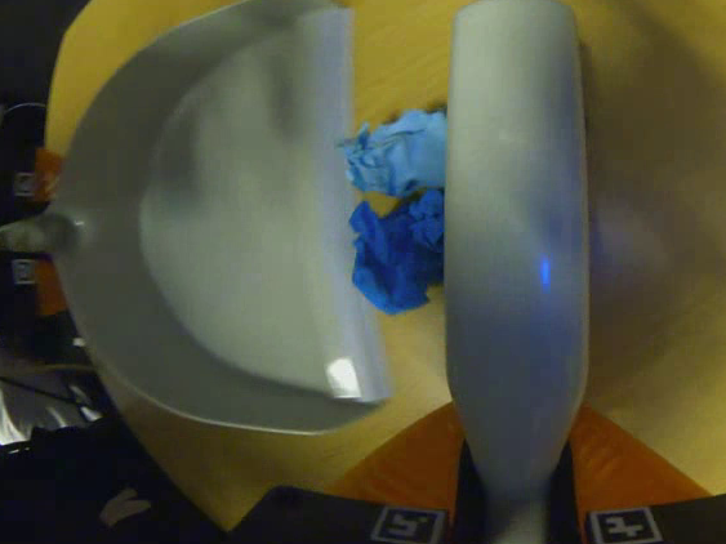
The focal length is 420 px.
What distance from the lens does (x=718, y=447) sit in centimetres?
12.3

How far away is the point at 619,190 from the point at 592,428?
92 mm

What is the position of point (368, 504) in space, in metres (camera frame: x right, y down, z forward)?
(-0.004, 0.058, 0.080)

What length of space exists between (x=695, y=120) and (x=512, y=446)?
13.6 cm

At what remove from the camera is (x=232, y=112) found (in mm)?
185

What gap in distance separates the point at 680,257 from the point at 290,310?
0.165m

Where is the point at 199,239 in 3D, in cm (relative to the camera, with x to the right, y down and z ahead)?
(-8.9, -1.7, 20.9)

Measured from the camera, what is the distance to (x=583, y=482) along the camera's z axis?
8.0cm

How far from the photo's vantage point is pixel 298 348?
19.5cm

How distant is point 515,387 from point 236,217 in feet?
0.509

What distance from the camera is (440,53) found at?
0.447 ft

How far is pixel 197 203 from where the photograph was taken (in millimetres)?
204

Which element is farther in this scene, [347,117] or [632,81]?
[347,117]

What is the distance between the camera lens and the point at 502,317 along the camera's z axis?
8.7 centimetres

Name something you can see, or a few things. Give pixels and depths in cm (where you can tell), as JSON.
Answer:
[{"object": "dustpan", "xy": [226, 210], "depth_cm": 19.6}, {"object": "scraps", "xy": [391, 250]}, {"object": "broom", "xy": [516, 222]}]

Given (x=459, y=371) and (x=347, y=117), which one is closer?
(x=459, y=371)

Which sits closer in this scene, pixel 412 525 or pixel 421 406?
pixel 412 525

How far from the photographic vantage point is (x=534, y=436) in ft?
0.286
